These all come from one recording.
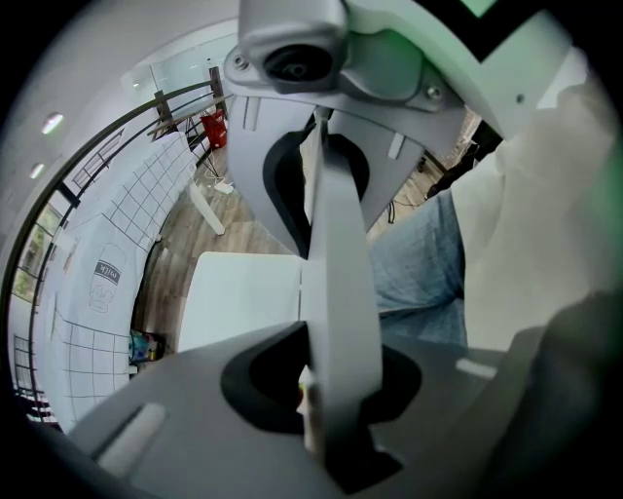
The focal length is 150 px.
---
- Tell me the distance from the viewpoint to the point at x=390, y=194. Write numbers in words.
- Three inches
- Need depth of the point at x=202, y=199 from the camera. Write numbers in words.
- Twenty-eight inches
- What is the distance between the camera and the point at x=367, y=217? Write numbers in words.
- Three inches
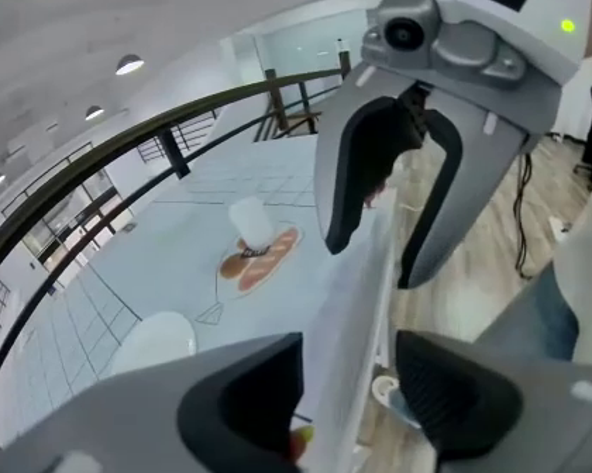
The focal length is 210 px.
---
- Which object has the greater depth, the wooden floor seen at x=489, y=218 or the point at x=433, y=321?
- The wooden floor seen at x=489, y=218
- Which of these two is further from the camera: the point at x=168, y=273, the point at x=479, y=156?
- The point at x=168, y=273
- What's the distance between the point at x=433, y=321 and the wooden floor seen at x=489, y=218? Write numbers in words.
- Thirty-four inches
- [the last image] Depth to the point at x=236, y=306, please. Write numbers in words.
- Eleven inches
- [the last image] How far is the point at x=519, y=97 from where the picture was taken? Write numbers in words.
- Two inches
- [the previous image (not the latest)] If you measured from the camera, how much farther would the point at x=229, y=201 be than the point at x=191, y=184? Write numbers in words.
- Twenty-two inches
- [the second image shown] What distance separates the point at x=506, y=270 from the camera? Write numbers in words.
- Thirty inches
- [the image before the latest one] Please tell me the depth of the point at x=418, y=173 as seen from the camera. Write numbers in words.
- Sixty-three inches
